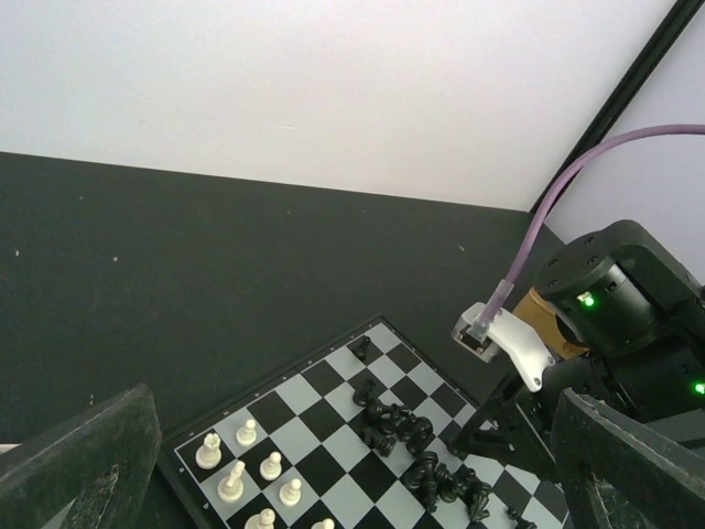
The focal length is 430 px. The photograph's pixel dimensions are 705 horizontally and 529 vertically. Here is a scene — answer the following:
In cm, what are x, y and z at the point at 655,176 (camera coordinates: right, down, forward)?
(56.6, -17.1, 80.2)

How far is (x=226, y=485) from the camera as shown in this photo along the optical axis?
297 mm

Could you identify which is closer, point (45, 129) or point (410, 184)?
point (45, 129)

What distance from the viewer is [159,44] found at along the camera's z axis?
1.757ft

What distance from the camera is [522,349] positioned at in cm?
32.9

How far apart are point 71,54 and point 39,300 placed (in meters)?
0.313

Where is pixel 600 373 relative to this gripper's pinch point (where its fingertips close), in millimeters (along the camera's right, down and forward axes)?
(163, 37, 189)

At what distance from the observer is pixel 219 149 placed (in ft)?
2.159

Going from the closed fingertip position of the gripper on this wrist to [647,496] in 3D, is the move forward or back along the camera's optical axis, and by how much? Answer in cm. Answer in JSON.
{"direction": "back", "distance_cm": 3.1}

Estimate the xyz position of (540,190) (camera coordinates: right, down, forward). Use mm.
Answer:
(427, -179, 988)

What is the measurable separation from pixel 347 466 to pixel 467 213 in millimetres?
605

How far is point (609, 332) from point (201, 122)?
57.8 cm

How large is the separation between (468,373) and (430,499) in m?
0.189

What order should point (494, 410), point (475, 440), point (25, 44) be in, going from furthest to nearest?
1. point (25, 44)
2. point (475, 440)
3. point (494, 410)

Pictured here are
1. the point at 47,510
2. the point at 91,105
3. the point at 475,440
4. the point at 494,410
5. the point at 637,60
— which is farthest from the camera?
the point at 637,60

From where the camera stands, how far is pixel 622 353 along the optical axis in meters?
0.258

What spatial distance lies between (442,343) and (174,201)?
390 millimetres

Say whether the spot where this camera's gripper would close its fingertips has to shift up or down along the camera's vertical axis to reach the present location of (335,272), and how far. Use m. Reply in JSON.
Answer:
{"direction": "up", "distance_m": 0.027}

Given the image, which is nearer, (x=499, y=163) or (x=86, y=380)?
(x=86, y=380)

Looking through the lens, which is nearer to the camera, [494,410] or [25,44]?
[494,410]

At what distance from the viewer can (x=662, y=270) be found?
0.781 ft

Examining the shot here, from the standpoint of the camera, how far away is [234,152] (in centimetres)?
67.1

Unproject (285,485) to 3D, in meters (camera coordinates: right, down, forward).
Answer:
(-0.051, 0.160, 0.317)

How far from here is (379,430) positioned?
388 mm

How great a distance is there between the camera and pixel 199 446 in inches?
12.78

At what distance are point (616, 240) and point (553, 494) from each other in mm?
276

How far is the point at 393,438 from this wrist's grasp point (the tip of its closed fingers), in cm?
31.1
